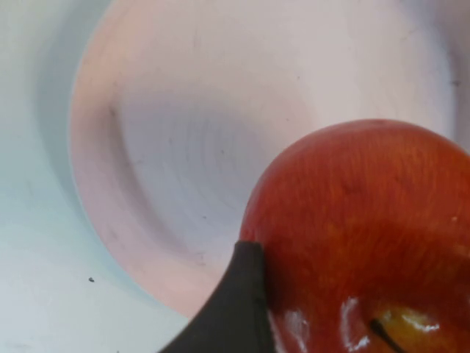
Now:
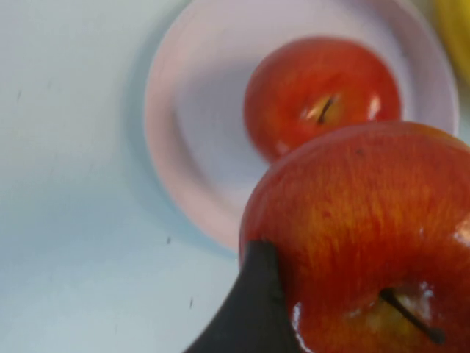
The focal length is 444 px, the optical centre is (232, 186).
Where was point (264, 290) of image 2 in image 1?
on the gripper
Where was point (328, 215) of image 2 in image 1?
moved
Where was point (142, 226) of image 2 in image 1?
[62, 245]
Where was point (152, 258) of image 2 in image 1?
[74, 285]
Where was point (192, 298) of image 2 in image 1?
[125, 337]
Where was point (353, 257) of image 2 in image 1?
moved
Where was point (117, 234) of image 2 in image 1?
[25, 250]
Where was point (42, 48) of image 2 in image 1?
out of view
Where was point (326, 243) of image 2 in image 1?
moved
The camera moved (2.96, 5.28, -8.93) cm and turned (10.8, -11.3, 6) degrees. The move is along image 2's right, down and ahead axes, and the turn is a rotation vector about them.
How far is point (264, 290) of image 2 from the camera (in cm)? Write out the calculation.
Match in image 1: it moves with the camera, so can't triangulate
Estimated depth ~ 8.4 cm
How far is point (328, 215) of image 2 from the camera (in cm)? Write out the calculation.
Match in image 1: it moved, so can't triangulate
Estimated depth ~ 10.8 cm
